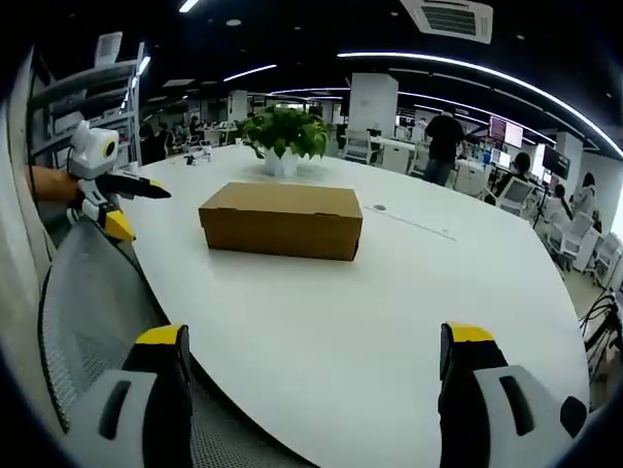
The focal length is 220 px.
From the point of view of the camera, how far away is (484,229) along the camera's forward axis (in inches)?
22.06

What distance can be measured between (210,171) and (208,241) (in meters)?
0.701

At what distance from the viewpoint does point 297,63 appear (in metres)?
4.267

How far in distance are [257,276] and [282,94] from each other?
6626 mm

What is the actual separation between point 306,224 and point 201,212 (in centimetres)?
19.9

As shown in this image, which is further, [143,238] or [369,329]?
[143,238]

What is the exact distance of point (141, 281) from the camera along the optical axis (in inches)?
11.84

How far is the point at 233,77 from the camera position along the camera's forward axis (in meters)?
4.797

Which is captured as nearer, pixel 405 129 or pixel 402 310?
pixel 402 310

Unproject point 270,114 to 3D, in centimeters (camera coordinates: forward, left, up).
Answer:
(70.5, 15.3, 43.8)

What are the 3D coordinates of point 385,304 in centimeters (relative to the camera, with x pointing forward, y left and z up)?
(30.6, -11.3, -10.8)

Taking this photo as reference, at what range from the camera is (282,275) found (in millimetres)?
357

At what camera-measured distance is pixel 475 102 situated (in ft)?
12.290

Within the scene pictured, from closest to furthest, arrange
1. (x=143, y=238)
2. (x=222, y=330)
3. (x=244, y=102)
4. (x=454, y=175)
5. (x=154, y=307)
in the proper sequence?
(x=222, y=330), (x=154, y=307), (x=143, y=238), (x=454, y=175), (x=244, y=102)

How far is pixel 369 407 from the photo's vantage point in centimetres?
16.9

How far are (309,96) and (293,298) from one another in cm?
648.1

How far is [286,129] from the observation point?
74.5 centimetres

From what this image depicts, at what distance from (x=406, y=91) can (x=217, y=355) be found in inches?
266.80

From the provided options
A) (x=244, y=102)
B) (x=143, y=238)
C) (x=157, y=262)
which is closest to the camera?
(x=157, y=262)

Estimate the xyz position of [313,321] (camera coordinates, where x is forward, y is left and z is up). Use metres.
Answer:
(0.278, -0.003, -0.118)

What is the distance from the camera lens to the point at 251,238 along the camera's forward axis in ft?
1.282

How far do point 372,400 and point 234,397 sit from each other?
0.148 m

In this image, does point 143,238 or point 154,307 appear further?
point 143,238
